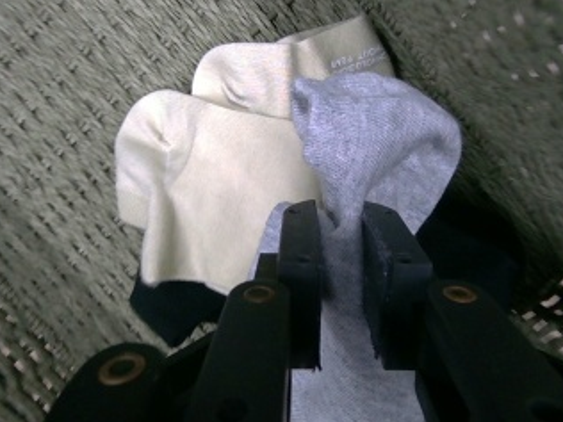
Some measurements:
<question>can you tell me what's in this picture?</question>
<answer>a black gripper is over a small pile of cream, greyish-blue and black fabric items that look like socks, on a grey woven surface.</answer>
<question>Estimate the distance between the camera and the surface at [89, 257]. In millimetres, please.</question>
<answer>219mm</answer>
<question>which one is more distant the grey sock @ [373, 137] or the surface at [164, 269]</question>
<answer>the surface at [164, 269]</answer>
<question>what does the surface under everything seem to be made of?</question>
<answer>it seems to be made of a grey woven material, like wicker.</answer>
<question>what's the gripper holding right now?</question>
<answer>it's gripping a light greyish-blue piece of fabric that looks like a sock.</answer>
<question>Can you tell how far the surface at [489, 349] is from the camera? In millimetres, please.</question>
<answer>53mm</answer>
